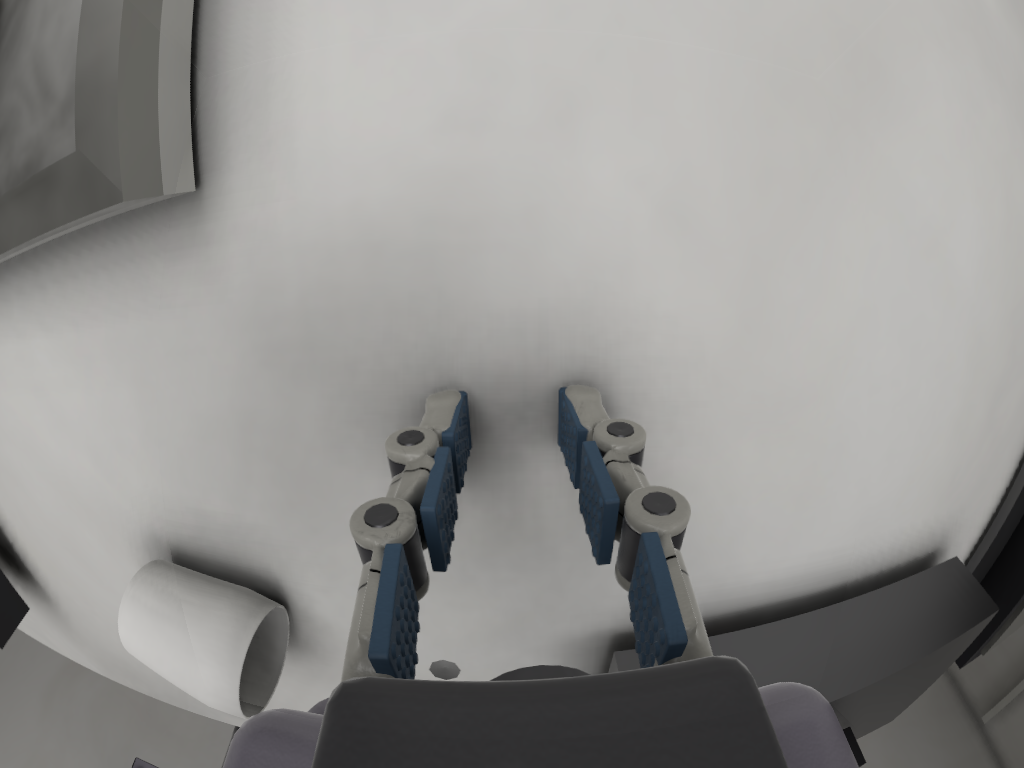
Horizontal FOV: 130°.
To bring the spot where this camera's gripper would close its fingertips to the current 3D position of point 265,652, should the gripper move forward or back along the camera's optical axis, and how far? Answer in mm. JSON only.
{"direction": "forward", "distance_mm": 61}

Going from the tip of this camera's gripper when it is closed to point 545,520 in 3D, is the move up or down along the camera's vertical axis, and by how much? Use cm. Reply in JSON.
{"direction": "down", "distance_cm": 3.6}

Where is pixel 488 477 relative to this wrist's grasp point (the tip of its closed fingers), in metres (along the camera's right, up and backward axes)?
(-0.010, -0.016, -0.027)

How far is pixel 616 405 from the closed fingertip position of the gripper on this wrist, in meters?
0.040

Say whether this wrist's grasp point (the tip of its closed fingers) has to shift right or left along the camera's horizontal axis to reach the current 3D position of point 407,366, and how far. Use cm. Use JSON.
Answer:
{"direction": "left", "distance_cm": 3.6}

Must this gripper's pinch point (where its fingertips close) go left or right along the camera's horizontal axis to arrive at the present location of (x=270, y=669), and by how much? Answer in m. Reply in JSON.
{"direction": "left", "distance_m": 0.137}

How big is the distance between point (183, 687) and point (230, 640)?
0.045 meters

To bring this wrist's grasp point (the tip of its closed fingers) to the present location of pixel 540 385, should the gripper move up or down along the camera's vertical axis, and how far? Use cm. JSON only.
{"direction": "up", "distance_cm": 1.9}

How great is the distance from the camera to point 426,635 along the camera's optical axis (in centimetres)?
21.1

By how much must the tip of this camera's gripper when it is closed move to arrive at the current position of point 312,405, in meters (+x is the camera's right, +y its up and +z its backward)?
(-0.073, 0.011, -0.013)

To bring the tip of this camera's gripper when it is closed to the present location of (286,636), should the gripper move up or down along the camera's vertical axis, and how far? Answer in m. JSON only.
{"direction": "down", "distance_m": 0.122}

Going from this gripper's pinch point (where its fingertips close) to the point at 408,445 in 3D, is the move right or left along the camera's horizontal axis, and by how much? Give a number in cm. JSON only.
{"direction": "left", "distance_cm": 2.9}

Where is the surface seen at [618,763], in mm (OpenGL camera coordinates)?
(6, -23, -20)

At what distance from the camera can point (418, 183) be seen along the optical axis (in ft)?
0.399

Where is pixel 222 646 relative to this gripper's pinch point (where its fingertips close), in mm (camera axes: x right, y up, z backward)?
(-128, -96, -8)

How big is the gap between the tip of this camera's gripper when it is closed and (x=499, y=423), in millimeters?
19

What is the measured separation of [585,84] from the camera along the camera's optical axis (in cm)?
11.0

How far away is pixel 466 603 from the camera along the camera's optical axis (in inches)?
7.83

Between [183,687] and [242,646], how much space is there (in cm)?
4.8

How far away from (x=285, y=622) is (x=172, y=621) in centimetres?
6.9
